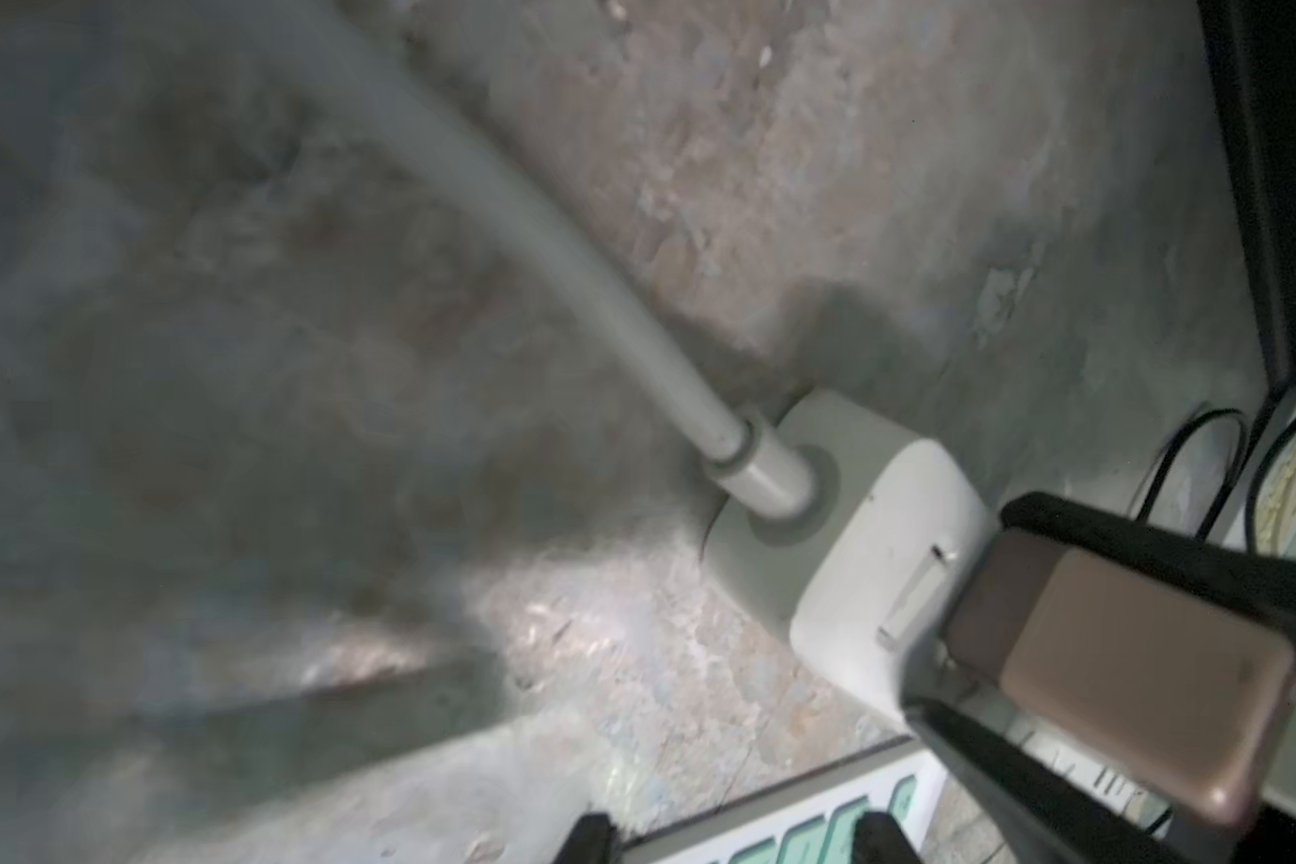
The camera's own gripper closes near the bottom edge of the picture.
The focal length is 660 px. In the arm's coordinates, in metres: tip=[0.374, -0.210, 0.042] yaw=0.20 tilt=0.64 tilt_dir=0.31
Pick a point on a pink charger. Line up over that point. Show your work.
Pink charger: pixel (1120, 672)
Going straight down, the gripper lands at: (624, 707)
Gap right in the image ≈ 0.057 m
Gap up in the image ≈ 0.016 m
Image right, in the arm's axes = (cos(yaw), sin(yaw)) = (cos(0.20), sin(0.20)) = (0.980, 0.199)
Image up, in the arm's axes = (-sin(yaw), cos(yaw)) = (-0.199, 0.980)
Move = gap right × image right + gap up × image up = 0.057 × (0.980, 0.199) + 0.016 × (-0.199, 0.980) = (0.053, 0.027) m
New position = tip + move = (0.374, -0.210) + (0.053, 0.027) = (0.427, -0.183) m
Length of the move = √(0.053² + 0.027²) = 0.059 m
Lined up before moving (within 0.02 m)? 0.059 ≥ 0.02, so no
